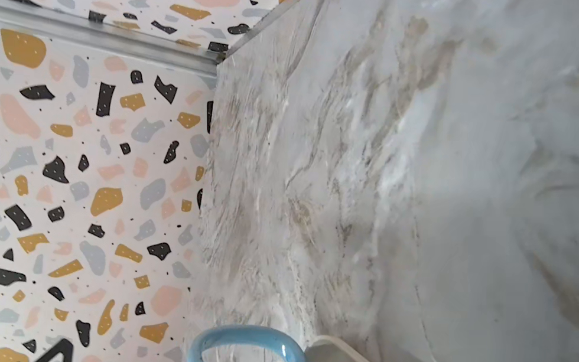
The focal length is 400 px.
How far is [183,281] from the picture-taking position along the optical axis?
0.733 meters

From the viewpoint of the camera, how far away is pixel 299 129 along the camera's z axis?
0.375 m

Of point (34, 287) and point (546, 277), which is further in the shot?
point (34, 287)

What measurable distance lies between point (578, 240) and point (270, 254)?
0.266m

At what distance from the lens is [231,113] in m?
0.573

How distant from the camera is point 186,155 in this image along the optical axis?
2.381 feet

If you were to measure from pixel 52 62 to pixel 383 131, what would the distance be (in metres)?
0.592

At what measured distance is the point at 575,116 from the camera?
0.560ft

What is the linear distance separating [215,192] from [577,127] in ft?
1.596

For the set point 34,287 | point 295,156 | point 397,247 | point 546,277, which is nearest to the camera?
point 546,277

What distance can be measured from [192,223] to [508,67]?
2.025 ft

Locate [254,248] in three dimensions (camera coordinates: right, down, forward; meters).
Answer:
(-0.041, 0.070, 0.431)

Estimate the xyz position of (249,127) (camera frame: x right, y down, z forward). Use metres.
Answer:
(-0.054, -0.058, 0.500)

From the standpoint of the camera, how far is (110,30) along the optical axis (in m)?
0.641

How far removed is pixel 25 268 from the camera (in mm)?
620

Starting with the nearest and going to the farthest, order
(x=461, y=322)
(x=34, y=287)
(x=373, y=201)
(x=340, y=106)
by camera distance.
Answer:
(x=461, y=322), (x=373, y=201), (x=340, y=106), (x=34, y=287)

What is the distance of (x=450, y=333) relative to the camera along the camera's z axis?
0.644 ft

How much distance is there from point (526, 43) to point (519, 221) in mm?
71

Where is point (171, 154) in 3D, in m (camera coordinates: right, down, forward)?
(-0.220, -0.043, 0.715)

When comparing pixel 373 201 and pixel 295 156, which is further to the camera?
pixel 295 156

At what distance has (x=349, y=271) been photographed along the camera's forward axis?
0.895 feet

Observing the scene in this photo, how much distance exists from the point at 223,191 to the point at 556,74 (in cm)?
43.2

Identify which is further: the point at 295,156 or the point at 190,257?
the point at 190,257
